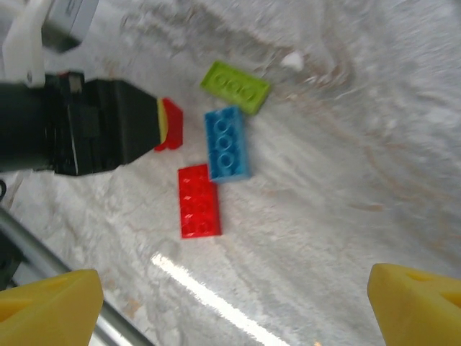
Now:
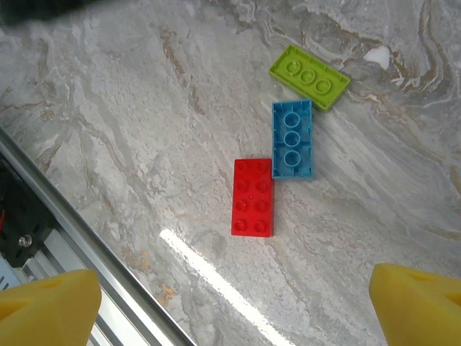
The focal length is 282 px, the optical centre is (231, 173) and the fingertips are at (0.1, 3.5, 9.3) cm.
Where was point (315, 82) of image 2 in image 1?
[240, 90]
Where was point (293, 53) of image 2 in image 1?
[219, 68]
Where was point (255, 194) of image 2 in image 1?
[198, 198]
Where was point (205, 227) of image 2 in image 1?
[161, 236]
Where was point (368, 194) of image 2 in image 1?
[299, 182]
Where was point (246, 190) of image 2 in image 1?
[190, 196]
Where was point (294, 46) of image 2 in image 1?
[219, 62]
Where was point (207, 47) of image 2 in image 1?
[147, 72]
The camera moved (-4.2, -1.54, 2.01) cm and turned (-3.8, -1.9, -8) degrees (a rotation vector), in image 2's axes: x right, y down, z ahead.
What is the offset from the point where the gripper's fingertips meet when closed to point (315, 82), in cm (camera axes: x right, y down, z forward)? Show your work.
Match in image 1: (240, 90)
Lens distortion: small
Corrected for the turn = (240, 90) rotated by (3.8, 1.9, 8) degrees = (263, 72)
Disparity in x = 263 - 315 = -52 px
Pixels from centre = 263 - 231 = 32 px
Depth = (focal length * move right - pixels from centre * move ahead) / disparity = (282 * (-4.2) - 32 * 2.01) / (-52) = (-1184.4 - 64.32) / (-52) = -1248.72 / (-52) = 24.0 cm
Right of the camera = (x - centre x) * depth / focal length = (315 - 231) * 24.0 / 282 = 7.1 cm
Down from the camera = (y - centre y) * depth / focal length = (82 - 173) * 24.0 / 282 = -7.7 cm
Offset = (right, down, depth) - fingertips = (7.1, -7.7, 24.0) - (0.1, 3.5, 9.3) = (7.0, -11.2, 14.7) cm
Is that point where the fingertips would close? no
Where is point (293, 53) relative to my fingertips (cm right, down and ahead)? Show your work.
Match in image 1: (219, 68)
Lens distortion: small
Corrected for the turn = (219, 68) rotated by (3.8, 1.9, 8) degrees = (245, 46)
Disparity in x = 245 - 293 = -48 px
Pixels from centre = 245 - 231 = 14 px
Depth = (focal length * move right - pixels from centre * move ahead) / disparity = (282 * (-4.2) - 14 * 2.01) / (-48) = (-1184.4 - 28.14) / (-48) = -1212.54 / (-48) = 25.3 cm
Right of the camera = (x - centre x) * depth / focal length = (293 - 231) * 25.3 / 282 = 5.6 cm
Down from the camera = (y - centre y) * depth / focal length = (53 - 173) * 25.3 / 282 = -10.8 cm
Offset = (right, down, depth) - fingertips = (5.6, -10.8, 25.3) - (0.1, 3.5, 9.3) = (5.5, -14.3, 16.0) cm
Is that point where the fingertips would close? no
